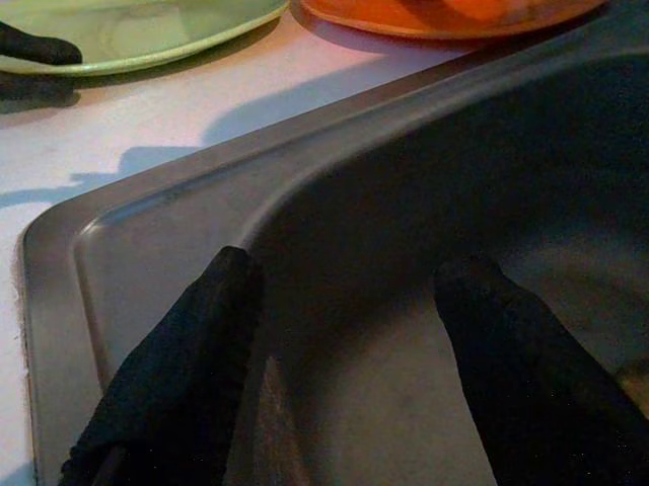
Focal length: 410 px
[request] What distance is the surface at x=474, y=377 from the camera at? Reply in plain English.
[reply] The surface at x=474, y=377 sits about 3.1 inches away.
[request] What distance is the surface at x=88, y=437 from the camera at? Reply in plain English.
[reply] The surface at x=88, y=437 sits about 2.2 inches away.
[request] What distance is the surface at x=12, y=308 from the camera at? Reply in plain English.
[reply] The surface at x=12, y=308 sits about 5.4 inches away.
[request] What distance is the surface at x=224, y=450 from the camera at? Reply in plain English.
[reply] The surface at x=224, y=450 sits about 2.7 inches away.
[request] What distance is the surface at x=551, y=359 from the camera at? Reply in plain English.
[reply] The surface at x=551, y=359 sits about 2.4 inches away.
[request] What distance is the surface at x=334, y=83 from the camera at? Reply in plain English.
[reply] The surface at x=334, y=83 sits about 9.0 inches away.
